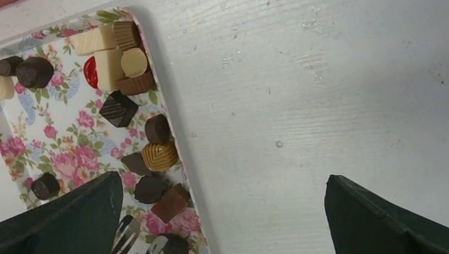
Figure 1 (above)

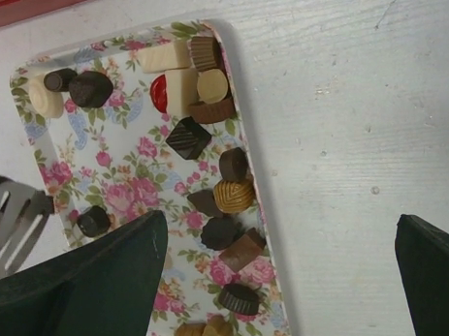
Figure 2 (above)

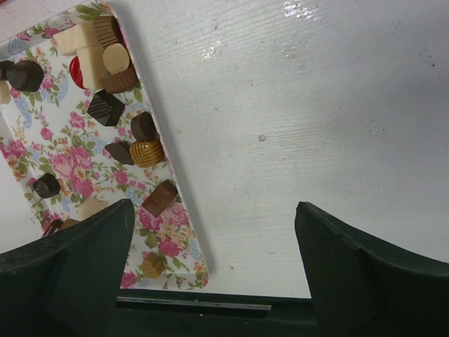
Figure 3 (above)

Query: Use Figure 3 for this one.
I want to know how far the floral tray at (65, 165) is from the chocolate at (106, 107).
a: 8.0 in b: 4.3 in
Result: b
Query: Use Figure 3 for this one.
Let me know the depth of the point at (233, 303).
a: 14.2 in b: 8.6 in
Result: a
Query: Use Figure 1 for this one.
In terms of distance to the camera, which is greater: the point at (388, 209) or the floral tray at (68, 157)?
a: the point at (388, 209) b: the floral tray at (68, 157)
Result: b
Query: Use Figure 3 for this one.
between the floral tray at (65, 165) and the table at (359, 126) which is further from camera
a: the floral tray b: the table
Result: a
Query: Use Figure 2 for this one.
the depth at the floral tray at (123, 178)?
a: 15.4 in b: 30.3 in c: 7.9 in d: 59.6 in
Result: a
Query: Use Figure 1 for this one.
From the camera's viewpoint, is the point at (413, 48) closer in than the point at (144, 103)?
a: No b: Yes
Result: b
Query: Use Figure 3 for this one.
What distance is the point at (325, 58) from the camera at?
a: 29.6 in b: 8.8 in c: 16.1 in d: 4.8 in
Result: b
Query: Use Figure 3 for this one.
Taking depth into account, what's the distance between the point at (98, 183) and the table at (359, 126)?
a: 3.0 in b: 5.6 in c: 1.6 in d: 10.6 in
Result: d
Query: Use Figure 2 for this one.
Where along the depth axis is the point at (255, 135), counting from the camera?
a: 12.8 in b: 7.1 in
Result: a
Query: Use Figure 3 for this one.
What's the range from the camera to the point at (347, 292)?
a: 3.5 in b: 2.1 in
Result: a
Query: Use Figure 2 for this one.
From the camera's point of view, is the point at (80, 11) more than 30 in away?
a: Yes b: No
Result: b
